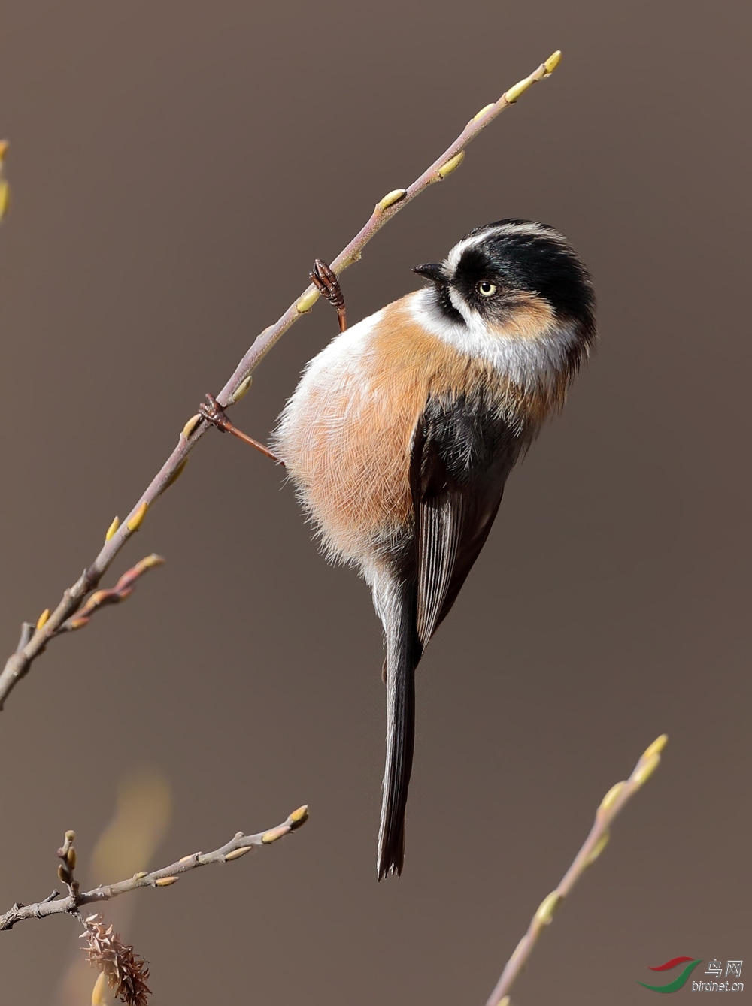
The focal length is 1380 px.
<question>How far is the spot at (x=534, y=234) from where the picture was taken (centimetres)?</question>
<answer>20.2 centimetres.</answer>
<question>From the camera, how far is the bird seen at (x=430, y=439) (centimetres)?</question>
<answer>21.6 centimetres.</answer>
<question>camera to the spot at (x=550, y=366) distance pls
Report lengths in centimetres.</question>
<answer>21.6 centimetres.</answer>
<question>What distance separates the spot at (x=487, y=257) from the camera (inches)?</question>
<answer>8.0 inches.</answer>
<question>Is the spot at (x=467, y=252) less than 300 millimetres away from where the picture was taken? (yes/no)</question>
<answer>Yes.</answer>
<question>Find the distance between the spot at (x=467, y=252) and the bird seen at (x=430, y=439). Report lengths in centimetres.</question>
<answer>3.0 centimetres.</answer>
